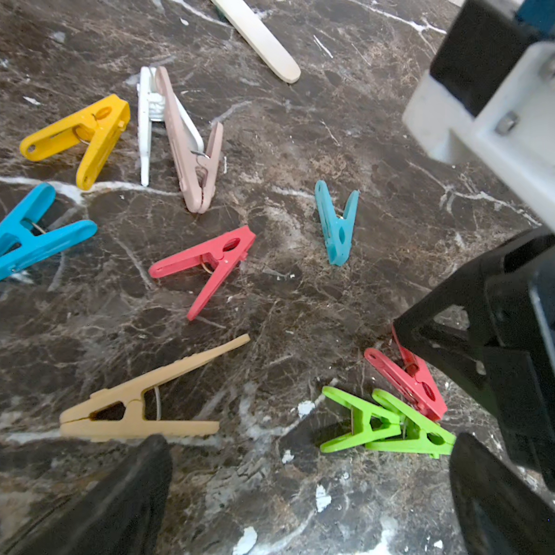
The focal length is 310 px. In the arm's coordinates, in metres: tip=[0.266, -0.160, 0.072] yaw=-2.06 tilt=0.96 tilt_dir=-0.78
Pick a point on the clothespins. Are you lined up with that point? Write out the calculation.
Clothespins: at (220, 262)
Spot straight below the gripper: (255, 444)
Offset right in the image ≈ -0.028 m
Offset up in the image ≈ 0.080 m
Image right, in the arm's axes = (cos(yaw), sin(yaw)) = (cos(-2.06), sin(-2.06)) = (-0.470, -0.883)
Image up, in the arm's axes = (-sin(yaw), cos(yaw)) = (0.883, -0.470)
Move = offset right × image right + offset up × image up = -0.028 × (-0.470, -0.883) + 0.080 × (0.883, -0.470) = (0.084, -0.013) m
Goal = tip + move = (0.266, -0.160) + (0.084, -0.013) = (0.350, -0.173) m
Distance to move = √(0.084² + (-0.013)²) = 0.085 m
Lined up (within 0.02 m)? 0.085 ≥ 0.02, so no
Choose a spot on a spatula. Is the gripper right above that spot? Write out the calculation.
Spatula: at (261, 41)
Spot straight below the gripper: (255, 444)
Offset right in the image ≈ -0.017 m
Offset up in the image ≈ 0.270 m
Image right, in the arm's axes = (cos(yaw), sin(yaw)) = (cos(-2.06), sin(-2.06)) = (-0.470, -0.883)
Image up, in the arm's axes = (-sin(yaw), cos(yaw)) = (0.883, -0.470)
Move = offset right × image right + offset up × image up = -0.017 × (-0.470, -0.883) + 0.270 × (0.883, -0.470) = (0.246, -0.112) m
Goal = tip + move = (0.266, -0.160) + (0.246, -0.112) = (0.512, -0.272) m
Distance to move = √(0.246² + (-0.112)²) = 0.270 m
Lined up (within 0.02 m)? 0.270 ≥ 0.02, so no
